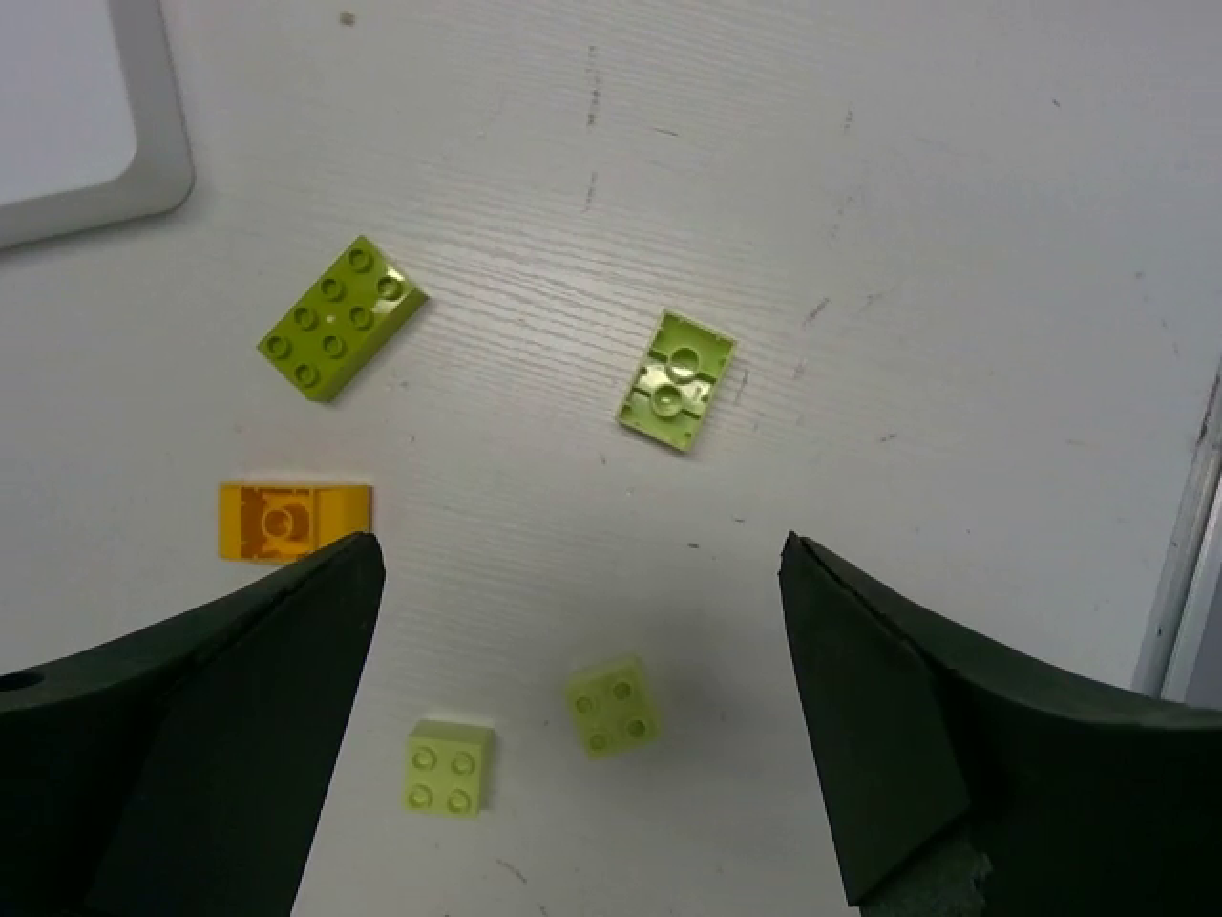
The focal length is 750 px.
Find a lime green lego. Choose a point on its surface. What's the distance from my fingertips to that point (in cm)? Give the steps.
Where the fingertips would meet: at (579, 553), depth ≈ 14.9 cm
Lime green lego: at (358, 304), depth ≈ 29.5 cm
Ahead = object depth - fingertip depth = 29.5 - 14.9 = 14.6 cm
Right of the fingertips ≈ -9.4 cm
Down from the fingertips ≈ -8.2 cm
Distance = √(ahead² + right² + down²) = √(14.6² + (-9.4)² + (-8.2)²) = 19.2 cm
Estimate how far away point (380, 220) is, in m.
0.32
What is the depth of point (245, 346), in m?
0.32
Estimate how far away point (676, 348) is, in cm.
29.0
